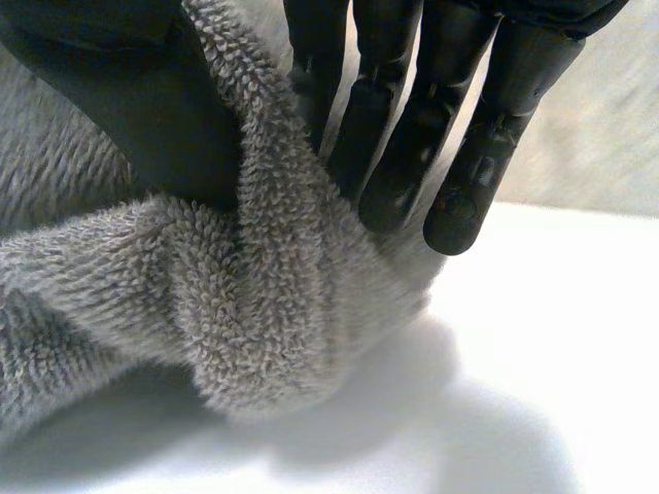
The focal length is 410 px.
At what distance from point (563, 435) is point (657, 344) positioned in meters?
0.132

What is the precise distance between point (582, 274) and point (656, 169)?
0.700 feet

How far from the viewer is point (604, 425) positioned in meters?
0.241

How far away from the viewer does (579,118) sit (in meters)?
0.531

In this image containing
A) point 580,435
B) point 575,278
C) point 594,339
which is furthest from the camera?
point 575,278

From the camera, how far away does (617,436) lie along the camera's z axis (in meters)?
0.234

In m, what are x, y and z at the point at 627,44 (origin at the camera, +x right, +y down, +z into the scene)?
(0.364, -0.241, 0.486)

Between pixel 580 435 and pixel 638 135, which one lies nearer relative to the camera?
pixel 580 435

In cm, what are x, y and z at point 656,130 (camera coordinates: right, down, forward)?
(40.1, -13.8, 48.8)

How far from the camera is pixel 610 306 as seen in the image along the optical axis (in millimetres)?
352

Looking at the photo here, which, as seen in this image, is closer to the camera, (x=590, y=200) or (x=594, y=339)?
(x=594, y=339)

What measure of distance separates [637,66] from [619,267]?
0.851ft

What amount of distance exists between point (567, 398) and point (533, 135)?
42.0 centimetres

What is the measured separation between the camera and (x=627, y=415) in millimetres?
246

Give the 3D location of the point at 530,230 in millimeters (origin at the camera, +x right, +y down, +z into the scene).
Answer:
(262, -17, 516)

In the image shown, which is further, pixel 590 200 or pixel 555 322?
pixel 590 200

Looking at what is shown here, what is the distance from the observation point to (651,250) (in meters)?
0.438

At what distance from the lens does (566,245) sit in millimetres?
468

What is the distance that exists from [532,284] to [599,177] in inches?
9.68

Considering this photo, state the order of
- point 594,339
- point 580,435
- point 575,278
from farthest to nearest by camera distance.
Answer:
point 575,278
point 594,339
point 580,435

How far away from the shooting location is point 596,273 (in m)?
0.406

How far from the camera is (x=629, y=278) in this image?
1.279 feet

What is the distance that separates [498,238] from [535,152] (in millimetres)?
165
